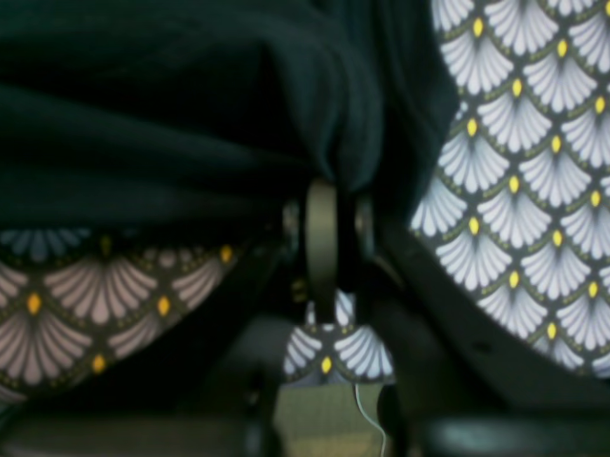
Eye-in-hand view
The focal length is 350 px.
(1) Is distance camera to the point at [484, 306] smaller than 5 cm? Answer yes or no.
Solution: no
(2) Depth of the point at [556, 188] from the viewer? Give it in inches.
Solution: Maybe 5.3 in.
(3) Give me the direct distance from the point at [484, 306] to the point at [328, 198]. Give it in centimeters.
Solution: 8.3 cm
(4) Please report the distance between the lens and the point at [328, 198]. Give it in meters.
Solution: Maybe 0.098 m.
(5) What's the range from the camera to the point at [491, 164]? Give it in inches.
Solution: I'd say 5.2 in.
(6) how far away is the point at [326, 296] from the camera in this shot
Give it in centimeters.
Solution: Somewhere near 9.9 cm.
